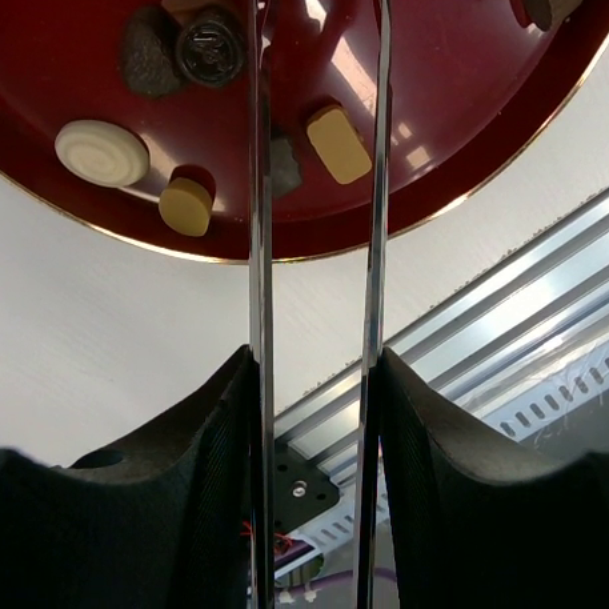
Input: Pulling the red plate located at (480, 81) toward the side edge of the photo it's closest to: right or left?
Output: Right
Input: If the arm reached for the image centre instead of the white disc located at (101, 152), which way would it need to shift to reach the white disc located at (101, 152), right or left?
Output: Left
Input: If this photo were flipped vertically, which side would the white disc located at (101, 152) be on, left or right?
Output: Left
